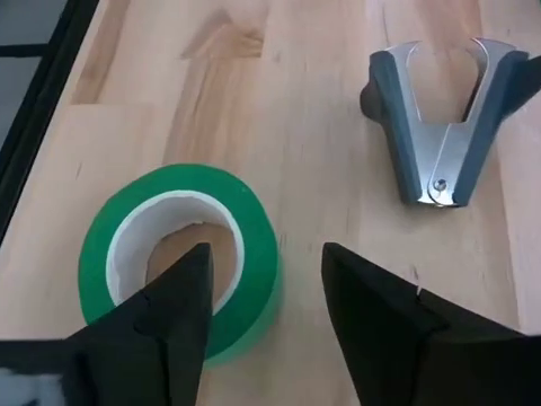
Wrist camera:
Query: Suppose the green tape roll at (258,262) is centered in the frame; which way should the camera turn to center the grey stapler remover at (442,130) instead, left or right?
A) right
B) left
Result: A) right
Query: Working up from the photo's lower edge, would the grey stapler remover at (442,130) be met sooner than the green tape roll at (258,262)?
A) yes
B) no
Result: B) no
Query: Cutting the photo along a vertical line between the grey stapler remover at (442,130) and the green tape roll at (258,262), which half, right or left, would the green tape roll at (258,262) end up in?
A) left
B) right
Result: A) left
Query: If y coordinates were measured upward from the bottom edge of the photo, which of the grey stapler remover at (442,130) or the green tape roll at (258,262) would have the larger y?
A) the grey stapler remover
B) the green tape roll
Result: A) the grey stapler remover
